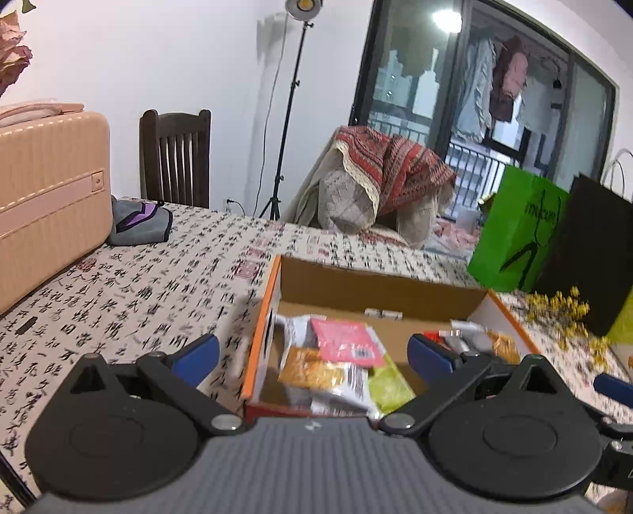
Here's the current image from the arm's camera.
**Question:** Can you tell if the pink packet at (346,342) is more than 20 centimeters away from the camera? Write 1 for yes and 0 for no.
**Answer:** 1

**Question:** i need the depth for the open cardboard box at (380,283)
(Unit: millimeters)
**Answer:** about 395 millimeters

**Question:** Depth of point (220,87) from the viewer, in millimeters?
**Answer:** about 1089 millimeters

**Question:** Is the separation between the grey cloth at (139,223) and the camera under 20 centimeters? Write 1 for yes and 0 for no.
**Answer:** 0

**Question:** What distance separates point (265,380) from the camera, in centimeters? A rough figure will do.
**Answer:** about 28 centimeters

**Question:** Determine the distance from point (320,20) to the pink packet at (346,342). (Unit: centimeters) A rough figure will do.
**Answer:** about 182 centimeters

